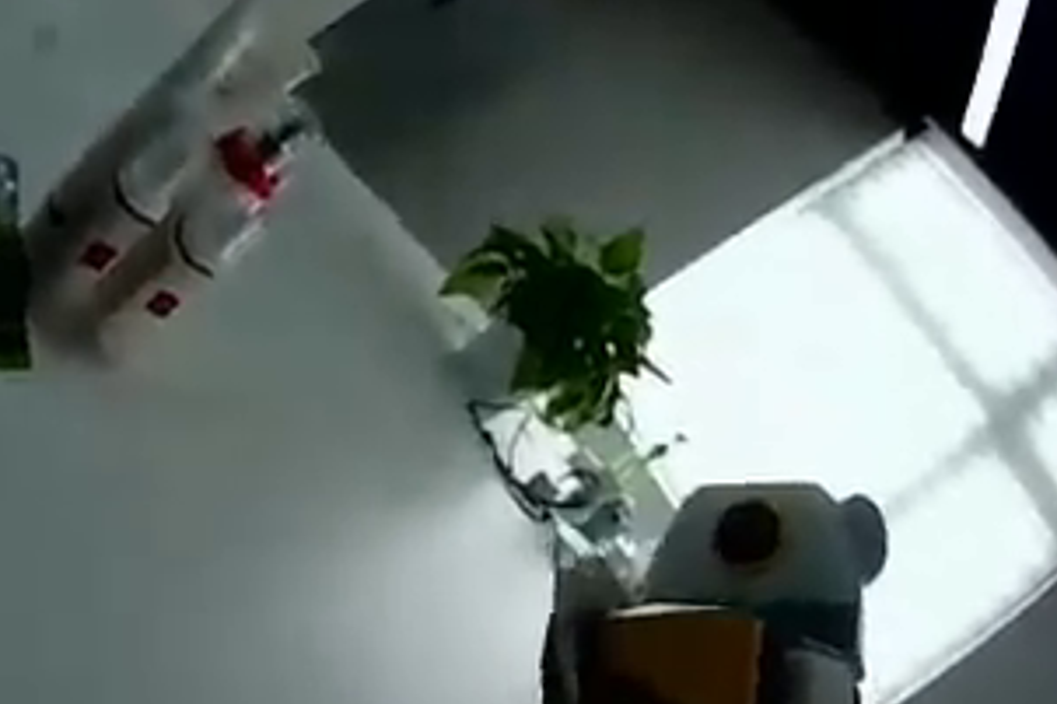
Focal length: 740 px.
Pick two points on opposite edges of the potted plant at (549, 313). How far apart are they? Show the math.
Real size ≈ 35.2 cm
Endpoints: (538, 237), (567, 431)
Apparent size = sqrt((567 - 538)^2 + (431 - 237)^2) = 196 px
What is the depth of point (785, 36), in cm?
295.2
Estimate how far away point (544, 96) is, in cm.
303.4
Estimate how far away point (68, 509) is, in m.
0.250
